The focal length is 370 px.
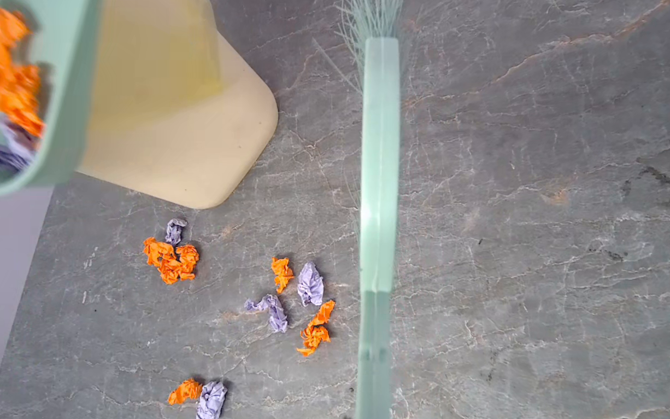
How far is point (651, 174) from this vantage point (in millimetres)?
289

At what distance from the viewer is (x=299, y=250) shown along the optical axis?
43.0 centimetres

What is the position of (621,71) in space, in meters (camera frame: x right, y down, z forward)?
(0.264, -0.118, 0.323)

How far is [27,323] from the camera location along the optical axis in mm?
633

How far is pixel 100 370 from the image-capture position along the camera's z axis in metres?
0.53

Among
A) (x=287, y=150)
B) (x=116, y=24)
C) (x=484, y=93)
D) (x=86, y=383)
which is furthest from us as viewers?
(x=86, y=383)

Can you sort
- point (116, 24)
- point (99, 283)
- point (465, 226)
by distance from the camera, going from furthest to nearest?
point (99, 283) > point (465, 226) > point (116, 24)

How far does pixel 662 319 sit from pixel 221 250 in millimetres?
457

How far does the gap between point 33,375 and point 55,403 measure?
0.07 metres

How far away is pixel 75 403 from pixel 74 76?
1.697 ft

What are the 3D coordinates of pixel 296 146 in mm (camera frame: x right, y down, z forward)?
(-45, -73, 474)

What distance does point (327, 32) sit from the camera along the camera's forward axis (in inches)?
19.80

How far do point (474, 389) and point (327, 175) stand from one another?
0.26 metres

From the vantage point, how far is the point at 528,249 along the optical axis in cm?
31.7

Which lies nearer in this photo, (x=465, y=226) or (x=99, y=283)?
(x=465, y=226)

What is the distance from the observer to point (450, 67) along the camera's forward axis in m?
0.40

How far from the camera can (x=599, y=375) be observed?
26.8 centimetres

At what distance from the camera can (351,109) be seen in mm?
451

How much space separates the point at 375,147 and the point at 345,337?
1.016 feet

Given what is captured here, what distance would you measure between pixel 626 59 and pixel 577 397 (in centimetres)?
28.5

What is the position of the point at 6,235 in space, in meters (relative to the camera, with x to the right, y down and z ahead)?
(-0.565, 0.045, 0.695)

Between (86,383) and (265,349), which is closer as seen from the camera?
(265,349)

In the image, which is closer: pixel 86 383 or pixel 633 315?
pixel 633 315
